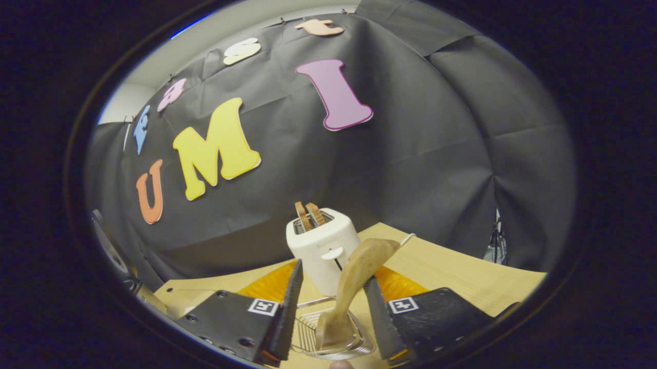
1. Which has the larger depth value, the toaster located at 322,246 or the spot at pixel 196,195?
The spot at pixel 196,195
2. Which has the larger depth value, the spot at pixel 318,87 or the spot at pixel 421,296?
The spot at pixel 318,87
3. Which has the larger depth value, the spot at pixel 214,150 or the spot at pixel 226,263?
The spot at pixel 226,263
4. Compute the depth of the spot at pixel 237,228 in camera coordinates.
49.1 cm
5. Depth estimate for the spot at pixel 210,93, please.
42.5 cm
6. What is the direct line distance between the spot at pixel 318,87 and the spot at pixel 196,195?
57.4 cm
7. Measure the toaster located at 322,246 to the spot at pixel 214,150, straight line.
48.7 cm
